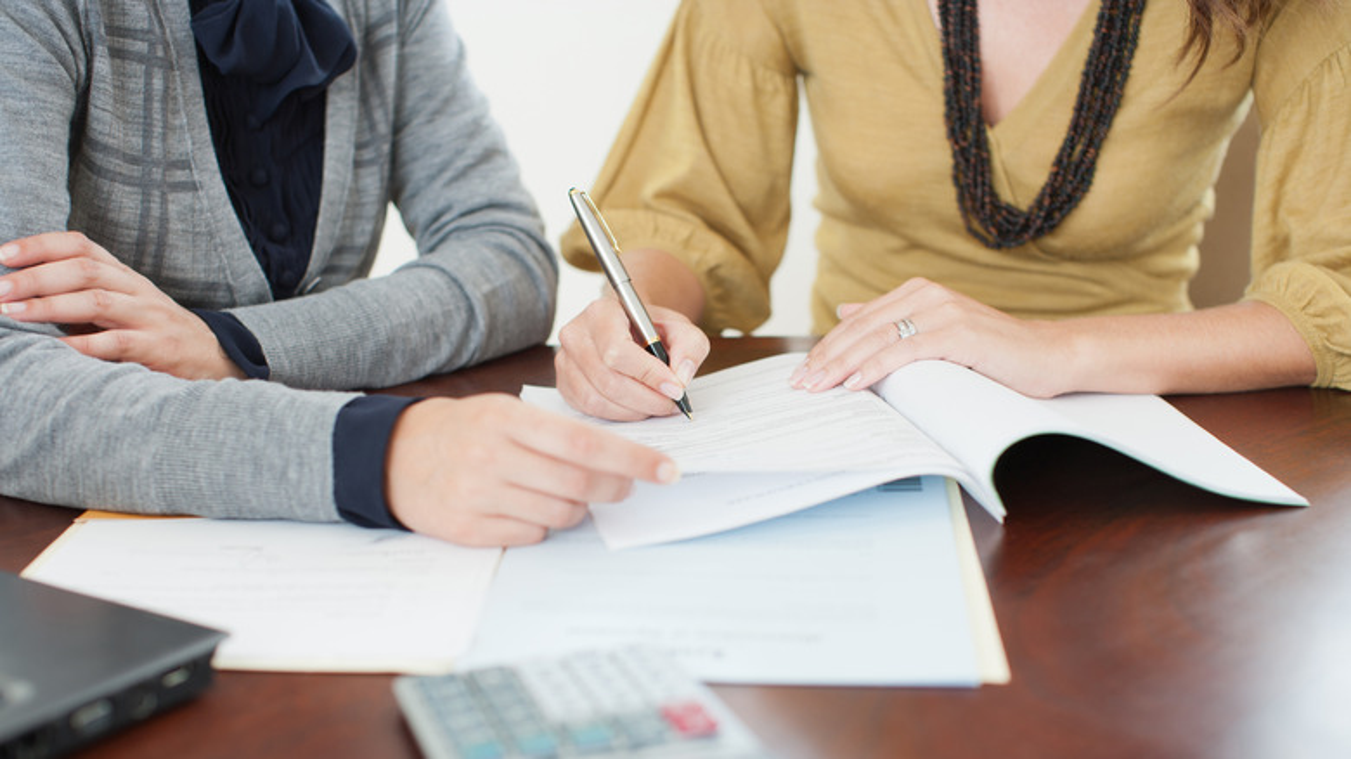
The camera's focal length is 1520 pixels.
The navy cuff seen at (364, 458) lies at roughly 27.0 inches from the camera.
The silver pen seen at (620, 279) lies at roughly 33.8 inches from the camera.
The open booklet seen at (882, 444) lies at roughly 28.6 inches from the camera.
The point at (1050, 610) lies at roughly 24.9 inches from the camera.
